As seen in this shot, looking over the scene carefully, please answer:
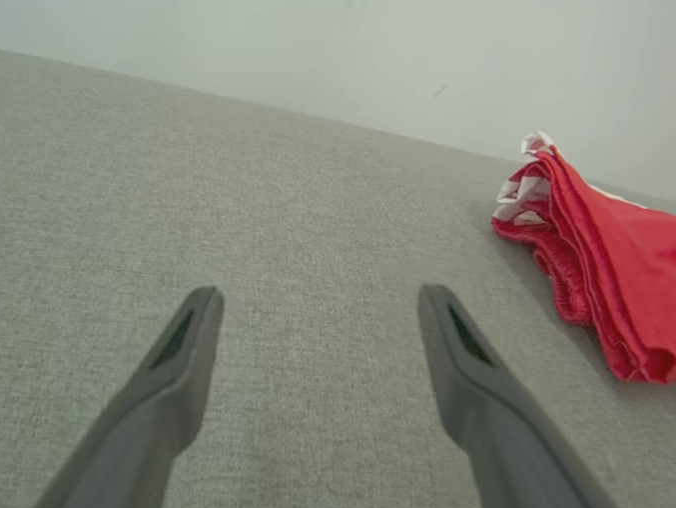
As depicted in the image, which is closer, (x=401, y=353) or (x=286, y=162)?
(x=401, y=353)

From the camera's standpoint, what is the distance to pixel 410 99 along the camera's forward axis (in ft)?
2.066

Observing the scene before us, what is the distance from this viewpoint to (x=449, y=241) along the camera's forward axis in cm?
28.2

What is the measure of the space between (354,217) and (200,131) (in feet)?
0.393

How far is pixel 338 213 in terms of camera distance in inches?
10.70

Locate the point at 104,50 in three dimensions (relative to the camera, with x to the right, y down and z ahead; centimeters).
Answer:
(-26.8, -23.3, 53.1)

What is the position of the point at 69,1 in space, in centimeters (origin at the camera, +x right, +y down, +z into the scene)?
(-29.2, -27.4, 49.6)

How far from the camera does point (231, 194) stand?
0.258 m

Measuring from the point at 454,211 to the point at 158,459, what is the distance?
0.884 feet

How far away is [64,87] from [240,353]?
9.67 inches

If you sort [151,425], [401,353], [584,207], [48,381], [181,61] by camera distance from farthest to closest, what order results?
[181,61]
[584,207]
[401,353]
[48,381]
[151,425]

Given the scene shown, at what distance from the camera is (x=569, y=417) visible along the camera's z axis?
0.213 m

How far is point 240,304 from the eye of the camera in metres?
0.199

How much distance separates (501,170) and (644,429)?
0.234m

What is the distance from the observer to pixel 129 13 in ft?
1.678

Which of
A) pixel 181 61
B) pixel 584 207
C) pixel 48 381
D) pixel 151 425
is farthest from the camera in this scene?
pixel 181 61

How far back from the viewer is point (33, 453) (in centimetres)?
14.0

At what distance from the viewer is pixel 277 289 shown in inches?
8.32

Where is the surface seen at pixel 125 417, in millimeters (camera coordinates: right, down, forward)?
(-31, 23, 70)

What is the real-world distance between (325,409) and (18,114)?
0.804 feet

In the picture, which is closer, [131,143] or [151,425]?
[151,425]

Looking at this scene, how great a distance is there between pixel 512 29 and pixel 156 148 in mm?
495

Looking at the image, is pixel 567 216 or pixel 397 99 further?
pixel 397 99
